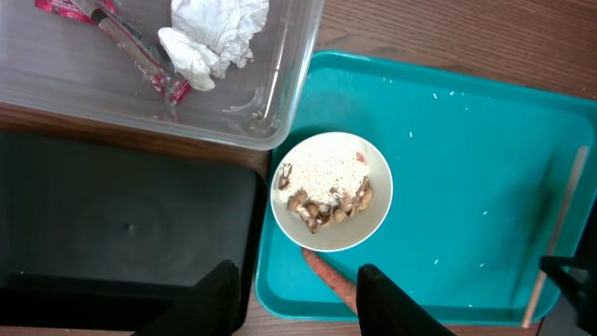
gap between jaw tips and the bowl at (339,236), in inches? 9.0 inches
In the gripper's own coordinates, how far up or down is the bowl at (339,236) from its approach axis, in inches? down by 5.1 inches
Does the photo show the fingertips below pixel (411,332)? no
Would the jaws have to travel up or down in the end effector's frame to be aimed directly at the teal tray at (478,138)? down
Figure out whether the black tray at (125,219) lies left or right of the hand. left
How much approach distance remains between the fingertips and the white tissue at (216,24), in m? 0.206 metres
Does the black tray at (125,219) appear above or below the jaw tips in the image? above
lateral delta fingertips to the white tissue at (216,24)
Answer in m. left by 0.068 metres
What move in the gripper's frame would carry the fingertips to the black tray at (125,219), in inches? left by 7.0 inches, down by 4.4 inches and forward by 7.2 inches
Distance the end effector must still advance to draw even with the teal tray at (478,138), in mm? 261 millimetres
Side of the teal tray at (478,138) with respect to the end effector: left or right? right
